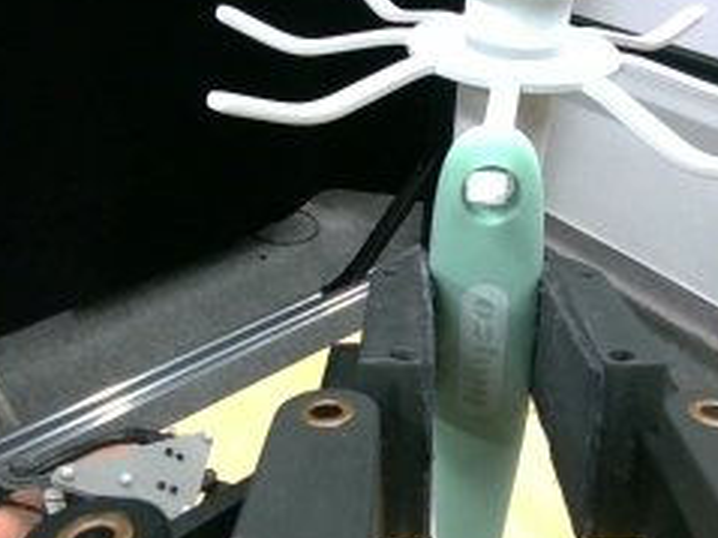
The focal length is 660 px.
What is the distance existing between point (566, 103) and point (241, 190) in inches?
33.37

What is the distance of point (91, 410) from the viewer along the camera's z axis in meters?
1.397

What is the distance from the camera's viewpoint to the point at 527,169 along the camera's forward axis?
0.090 m

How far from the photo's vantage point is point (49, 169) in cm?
130.5

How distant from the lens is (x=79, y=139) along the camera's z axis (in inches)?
51.58

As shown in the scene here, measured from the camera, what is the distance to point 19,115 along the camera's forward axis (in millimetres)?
1219

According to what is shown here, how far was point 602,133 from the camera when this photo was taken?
157.9cm

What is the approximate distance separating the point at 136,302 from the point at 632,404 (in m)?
1.709

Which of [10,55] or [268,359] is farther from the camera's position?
[268,359]

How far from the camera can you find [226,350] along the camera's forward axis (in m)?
1.520

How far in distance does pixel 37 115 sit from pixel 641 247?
1369mm

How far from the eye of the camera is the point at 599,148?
1602mm

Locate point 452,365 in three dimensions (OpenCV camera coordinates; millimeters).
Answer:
(16, 17, 111)

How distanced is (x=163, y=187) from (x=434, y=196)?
2.164 feet

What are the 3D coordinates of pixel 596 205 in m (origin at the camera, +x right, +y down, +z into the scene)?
(0.631, -0.167, 1.678)

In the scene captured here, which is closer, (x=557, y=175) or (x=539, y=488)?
(x=539, y=488)

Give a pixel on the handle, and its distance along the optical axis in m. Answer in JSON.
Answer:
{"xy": [482, 208], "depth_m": 0.093}

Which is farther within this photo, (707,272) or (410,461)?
(707,272)
